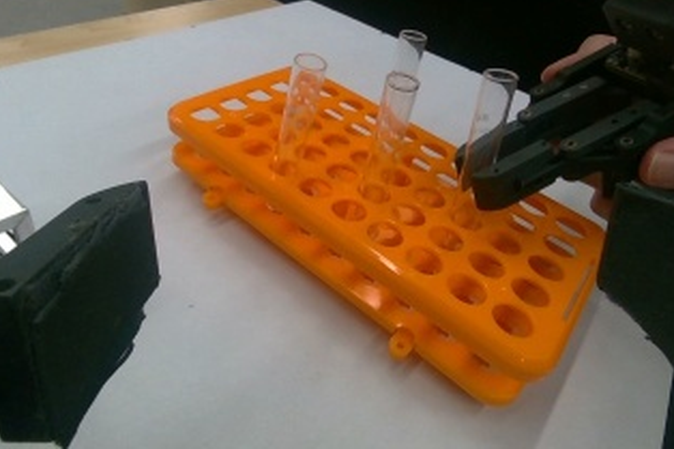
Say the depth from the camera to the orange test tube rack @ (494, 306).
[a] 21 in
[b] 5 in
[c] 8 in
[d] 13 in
[c]
